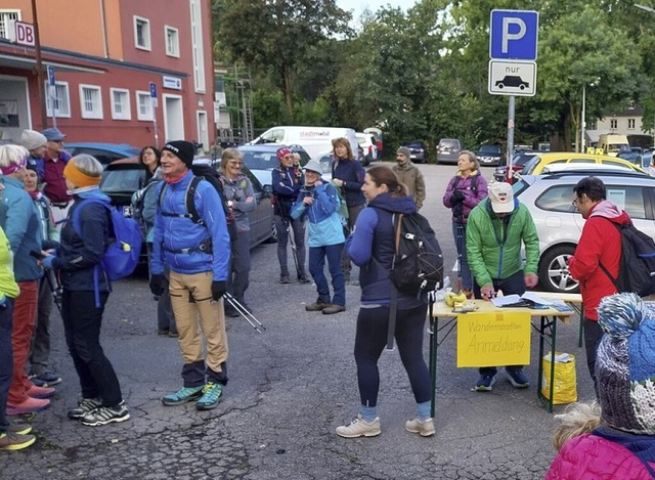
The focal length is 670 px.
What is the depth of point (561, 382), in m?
4.96
